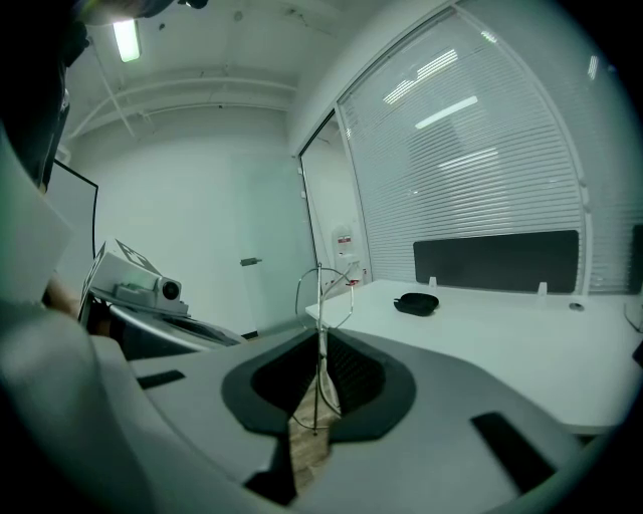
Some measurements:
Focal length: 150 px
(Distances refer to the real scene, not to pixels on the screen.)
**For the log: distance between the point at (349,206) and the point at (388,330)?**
2.23 m.

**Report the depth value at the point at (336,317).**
0.59 m.

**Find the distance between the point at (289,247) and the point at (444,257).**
1.43 m.

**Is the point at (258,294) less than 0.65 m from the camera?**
Nope.

